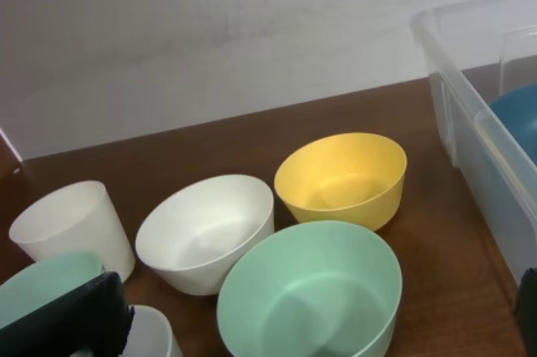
the round white cup at (209, 223) left-right relation to gripper = Left
forward gap from fingertips along the gripper's pointing direction to the round white cup at (209, 223) = 250 millimetres
